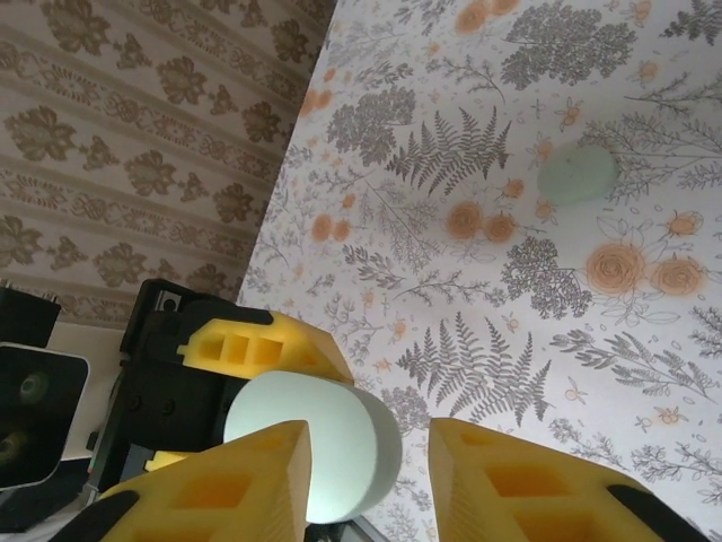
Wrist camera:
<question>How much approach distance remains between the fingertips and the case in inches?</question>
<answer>1.0 inches.</answer>
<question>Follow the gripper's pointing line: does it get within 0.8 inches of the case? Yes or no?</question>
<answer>No.</answer>
